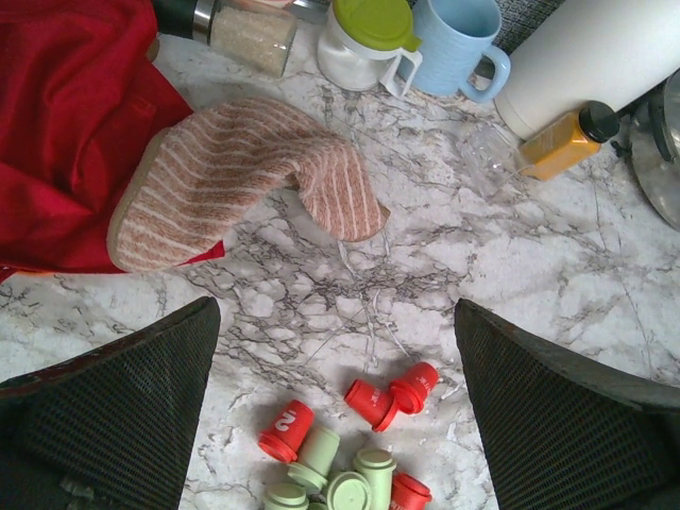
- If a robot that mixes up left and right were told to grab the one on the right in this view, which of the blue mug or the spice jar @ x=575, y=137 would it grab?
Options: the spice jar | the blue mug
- the blue mug
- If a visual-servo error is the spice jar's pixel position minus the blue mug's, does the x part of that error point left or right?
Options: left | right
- right
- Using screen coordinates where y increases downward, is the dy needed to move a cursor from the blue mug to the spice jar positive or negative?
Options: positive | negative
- positive
